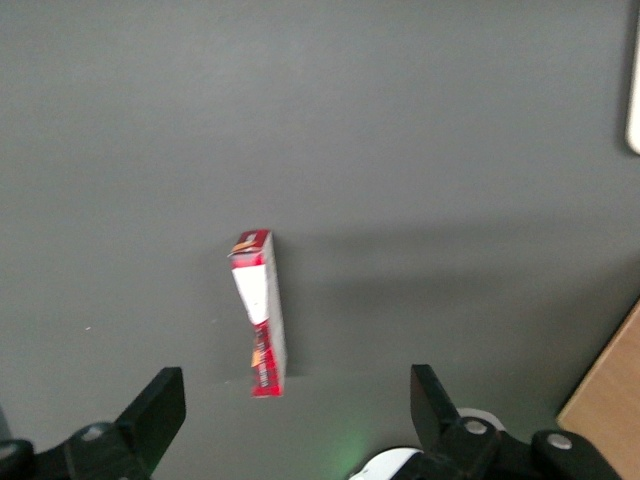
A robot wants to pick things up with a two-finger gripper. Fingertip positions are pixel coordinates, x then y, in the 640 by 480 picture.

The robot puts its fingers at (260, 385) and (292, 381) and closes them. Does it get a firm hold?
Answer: No

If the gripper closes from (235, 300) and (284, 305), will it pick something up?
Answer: Yes

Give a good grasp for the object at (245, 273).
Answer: [[242, 319], [287, 313]]

